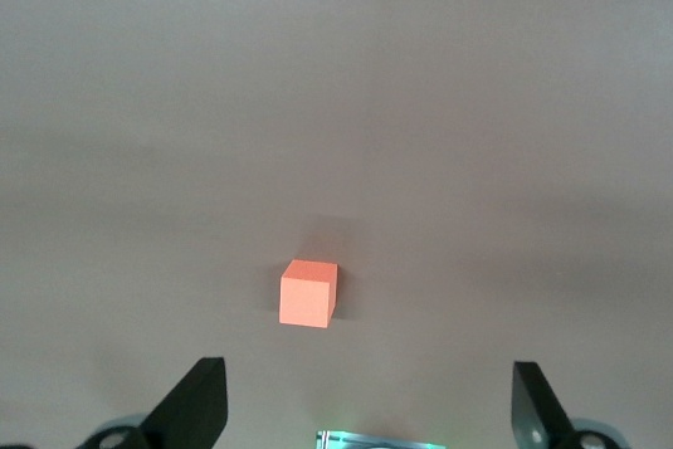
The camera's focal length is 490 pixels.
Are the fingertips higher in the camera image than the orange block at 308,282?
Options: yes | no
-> no
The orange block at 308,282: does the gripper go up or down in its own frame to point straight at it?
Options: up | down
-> down
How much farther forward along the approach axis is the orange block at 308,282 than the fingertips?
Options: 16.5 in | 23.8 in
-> 16.5 in
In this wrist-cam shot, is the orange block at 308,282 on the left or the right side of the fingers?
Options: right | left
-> left
